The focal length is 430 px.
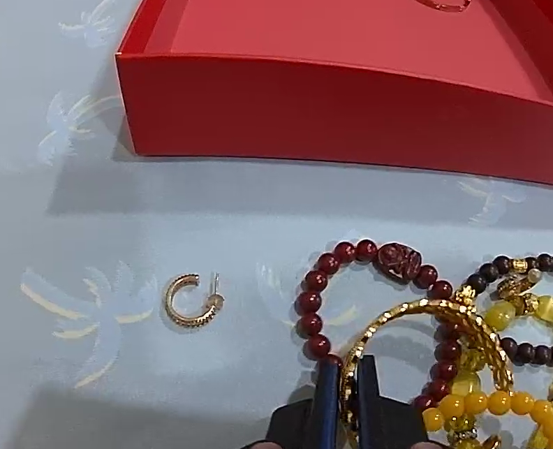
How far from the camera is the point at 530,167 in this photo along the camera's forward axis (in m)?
0.171

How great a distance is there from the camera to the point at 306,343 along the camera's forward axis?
13.4 cm

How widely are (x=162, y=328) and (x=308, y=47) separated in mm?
161

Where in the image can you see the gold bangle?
(418,311)

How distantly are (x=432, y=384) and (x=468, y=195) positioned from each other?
0.286 ft

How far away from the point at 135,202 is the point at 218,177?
0.033m

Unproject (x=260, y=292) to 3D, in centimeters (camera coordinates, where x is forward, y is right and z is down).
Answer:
(14.3, -0.5, 2.2)

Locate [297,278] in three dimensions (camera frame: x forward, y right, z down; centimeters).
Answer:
(14.6, 0.7, 1.9)

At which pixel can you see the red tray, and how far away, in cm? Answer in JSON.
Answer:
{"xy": [380, 126], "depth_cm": 15.2}

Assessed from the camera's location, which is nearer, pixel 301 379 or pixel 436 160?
pixel 301 379

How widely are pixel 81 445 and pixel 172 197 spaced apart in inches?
3.66

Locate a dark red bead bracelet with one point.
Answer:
(369,255)

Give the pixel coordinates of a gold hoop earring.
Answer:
(192, 301)

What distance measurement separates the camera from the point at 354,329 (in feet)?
0.453

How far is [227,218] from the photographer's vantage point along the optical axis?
156mm

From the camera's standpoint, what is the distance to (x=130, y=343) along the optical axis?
12.9 cm

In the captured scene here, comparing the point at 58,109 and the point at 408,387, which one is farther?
the point at 58,109

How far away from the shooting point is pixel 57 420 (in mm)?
112

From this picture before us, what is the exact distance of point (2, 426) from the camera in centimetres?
10.8

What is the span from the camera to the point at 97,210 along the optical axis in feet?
0.502
